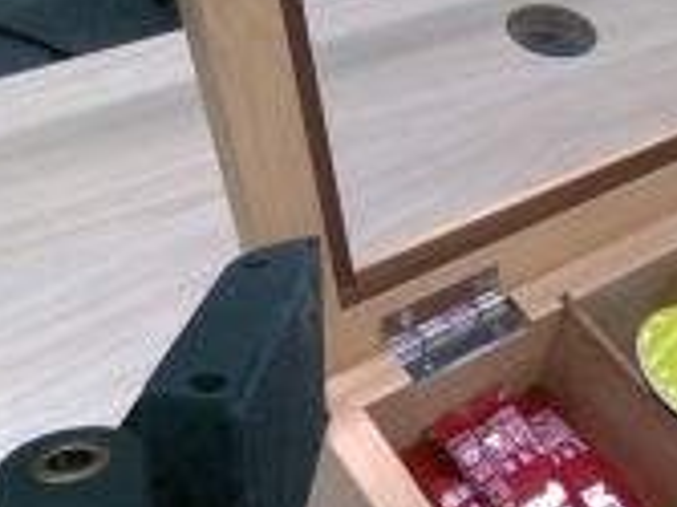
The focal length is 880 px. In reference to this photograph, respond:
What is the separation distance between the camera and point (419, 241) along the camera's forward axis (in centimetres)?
23.0

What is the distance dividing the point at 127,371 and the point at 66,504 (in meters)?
0.257

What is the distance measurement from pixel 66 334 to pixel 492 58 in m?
0.185

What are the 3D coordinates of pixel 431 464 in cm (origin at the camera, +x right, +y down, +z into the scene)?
(2.6, 5.9, 24.3)

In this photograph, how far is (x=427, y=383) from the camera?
231mm

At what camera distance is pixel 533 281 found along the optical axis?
0.819ft

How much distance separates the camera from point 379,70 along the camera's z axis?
8.47 inches

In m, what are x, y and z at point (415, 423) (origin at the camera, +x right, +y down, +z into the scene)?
(0.022, 0.047, 0.241)

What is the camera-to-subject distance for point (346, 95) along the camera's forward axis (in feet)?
0.697

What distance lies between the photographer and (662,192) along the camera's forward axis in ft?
0.865

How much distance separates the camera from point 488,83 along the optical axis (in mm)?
232

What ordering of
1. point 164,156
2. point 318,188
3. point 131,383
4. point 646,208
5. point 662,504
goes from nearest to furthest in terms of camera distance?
point 318,188, point 662,504, point 646,208, point 131,383, point 164,156

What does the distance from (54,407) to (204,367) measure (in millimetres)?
244

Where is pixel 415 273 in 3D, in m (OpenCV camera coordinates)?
(0.021, 0.005, 0.230)

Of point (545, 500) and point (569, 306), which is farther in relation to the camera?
point (569, 306)

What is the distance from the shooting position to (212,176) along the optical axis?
1.258ft

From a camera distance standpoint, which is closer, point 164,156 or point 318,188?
point 318,188

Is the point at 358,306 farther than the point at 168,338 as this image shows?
No

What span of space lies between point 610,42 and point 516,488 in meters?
0.129

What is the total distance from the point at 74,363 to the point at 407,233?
0.148 meters

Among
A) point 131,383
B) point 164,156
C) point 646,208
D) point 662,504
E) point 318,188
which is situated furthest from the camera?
point 164,156

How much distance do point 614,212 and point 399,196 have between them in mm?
75

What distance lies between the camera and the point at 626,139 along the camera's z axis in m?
0.260
